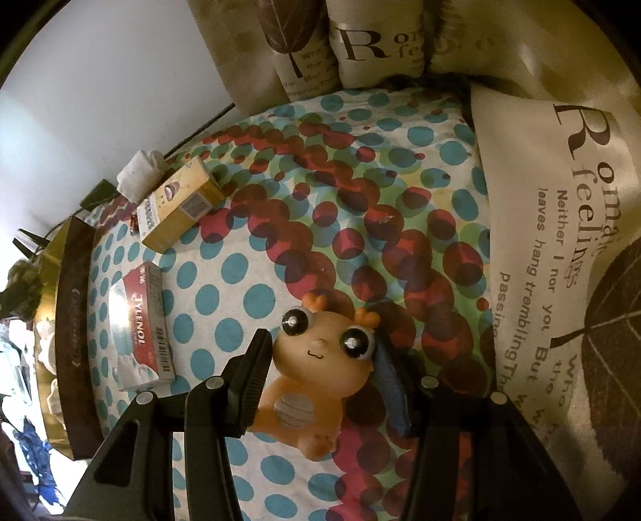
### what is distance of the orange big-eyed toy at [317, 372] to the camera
Its depth is about 0.100 metres.

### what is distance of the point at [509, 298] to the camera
Its depth is about 0.110 metres.

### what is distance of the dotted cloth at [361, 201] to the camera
Its depth is about 0.170 metres.

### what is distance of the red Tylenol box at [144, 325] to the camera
Its depth is about 0.156 metres.

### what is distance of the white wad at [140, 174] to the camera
Its depth is about 0.199 metres.

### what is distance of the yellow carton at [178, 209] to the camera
Its depth is about 0.177 metres.

